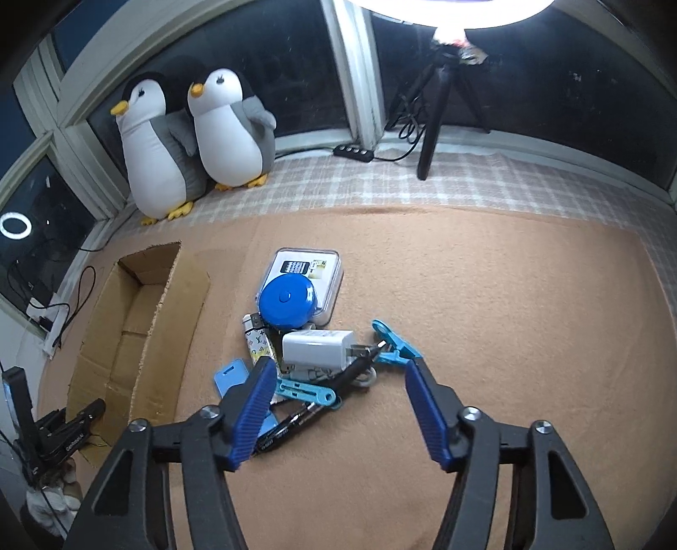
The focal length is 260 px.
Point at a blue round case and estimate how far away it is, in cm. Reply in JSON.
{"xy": [287, 301], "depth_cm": 20.9}
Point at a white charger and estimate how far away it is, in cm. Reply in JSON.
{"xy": [317, 351], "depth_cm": 17.8}
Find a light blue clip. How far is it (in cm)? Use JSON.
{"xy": [396, 349], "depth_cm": 19.7}
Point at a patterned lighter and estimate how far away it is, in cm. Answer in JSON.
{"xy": [259, 345], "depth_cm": 21.3}
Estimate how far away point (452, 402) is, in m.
0.079
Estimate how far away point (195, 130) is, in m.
0.311
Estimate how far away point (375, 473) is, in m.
0.161
